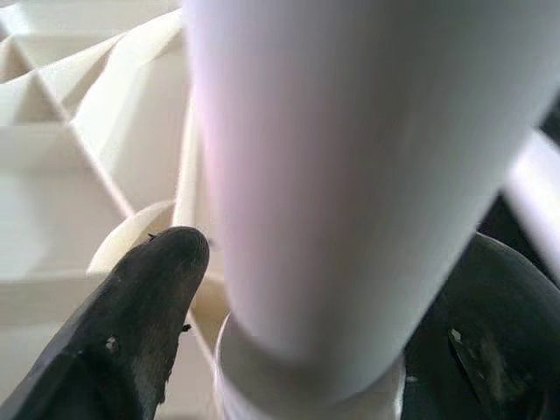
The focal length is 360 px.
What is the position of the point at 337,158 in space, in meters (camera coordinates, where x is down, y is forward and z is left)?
(-0.006, 0.047, -0.008)

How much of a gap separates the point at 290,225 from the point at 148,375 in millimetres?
39

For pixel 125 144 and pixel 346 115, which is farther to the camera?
pixel 125 144

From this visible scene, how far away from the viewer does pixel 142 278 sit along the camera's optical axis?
0.069m

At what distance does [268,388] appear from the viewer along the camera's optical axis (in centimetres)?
6.6

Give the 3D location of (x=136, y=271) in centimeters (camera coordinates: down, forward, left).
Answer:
(1.3, 7.0, 2.9)

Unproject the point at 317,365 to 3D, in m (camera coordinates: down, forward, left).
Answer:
(0.028, 0.062, -0.007)

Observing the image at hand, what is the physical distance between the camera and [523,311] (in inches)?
2.40

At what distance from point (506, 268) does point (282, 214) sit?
0.046m

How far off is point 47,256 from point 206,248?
0.109 meters

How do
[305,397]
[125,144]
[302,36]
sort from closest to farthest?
1. [302,36]
2. [305,397]
3. [125,144]

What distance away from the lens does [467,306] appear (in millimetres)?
67

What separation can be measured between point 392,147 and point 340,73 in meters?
0.012

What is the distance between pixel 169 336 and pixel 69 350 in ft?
0.065

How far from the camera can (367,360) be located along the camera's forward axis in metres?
0.064

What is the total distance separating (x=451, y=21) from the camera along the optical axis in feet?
0.127

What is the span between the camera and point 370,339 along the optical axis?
6.2 cm

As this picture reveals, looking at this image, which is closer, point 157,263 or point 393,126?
point 393,126

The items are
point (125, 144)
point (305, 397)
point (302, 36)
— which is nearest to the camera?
point (302, 36)

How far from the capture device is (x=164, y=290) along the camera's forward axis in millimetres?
71

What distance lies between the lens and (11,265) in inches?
6.15

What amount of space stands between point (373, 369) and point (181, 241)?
0.050 metres

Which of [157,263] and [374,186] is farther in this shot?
[157,263]
